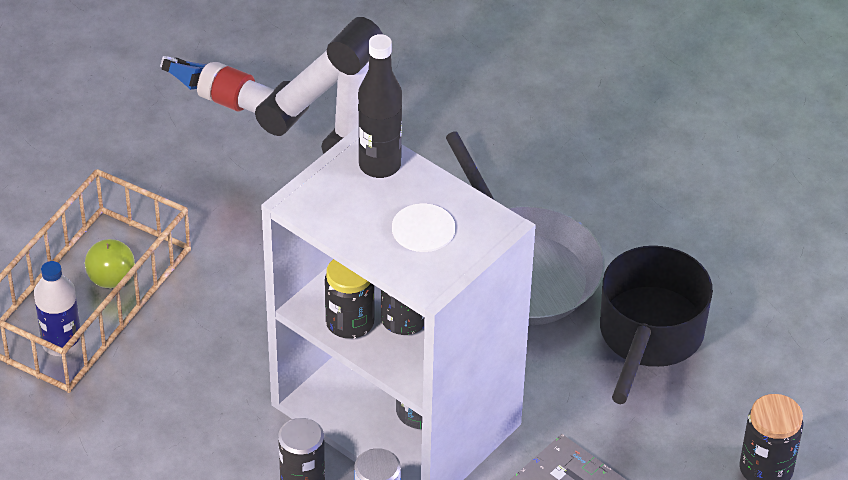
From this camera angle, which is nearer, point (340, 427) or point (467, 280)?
point (467, 280)

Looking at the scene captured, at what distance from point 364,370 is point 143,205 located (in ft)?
2.263

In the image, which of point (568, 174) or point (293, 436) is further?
point (568, 174)

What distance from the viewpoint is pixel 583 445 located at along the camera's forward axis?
363.8 centimetres

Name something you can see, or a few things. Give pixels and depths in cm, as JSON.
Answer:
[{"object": "bottle", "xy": [380, 113], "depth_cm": 330.2}]

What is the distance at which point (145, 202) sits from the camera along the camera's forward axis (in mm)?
3965

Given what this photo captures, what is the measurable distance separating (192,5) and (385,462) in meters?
1.166

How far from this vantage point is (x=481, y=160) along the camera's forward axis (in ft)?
13.261

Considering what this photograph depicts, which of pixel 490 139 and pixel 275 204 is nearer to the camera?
pixel 275 204

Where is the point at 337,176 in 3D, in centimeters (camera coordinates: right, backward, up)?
(-12.1, -339.6, 8.9)

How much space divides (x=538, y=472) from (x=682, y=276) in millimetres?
438

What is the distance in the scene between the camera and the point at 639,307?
382.1cm

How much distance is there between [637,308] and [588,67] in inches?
22.01

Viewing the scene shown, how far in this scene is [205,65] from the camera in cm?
392.3

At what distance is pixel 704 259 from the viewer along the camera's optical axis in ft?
12.790

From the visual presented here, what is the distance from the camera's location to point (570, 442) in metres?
3.619

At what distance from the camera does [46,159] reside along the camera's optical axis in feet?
13.215

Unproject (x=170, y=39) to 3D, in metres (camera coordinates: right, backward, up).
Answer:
(-0.443, -4.231, 0.350)
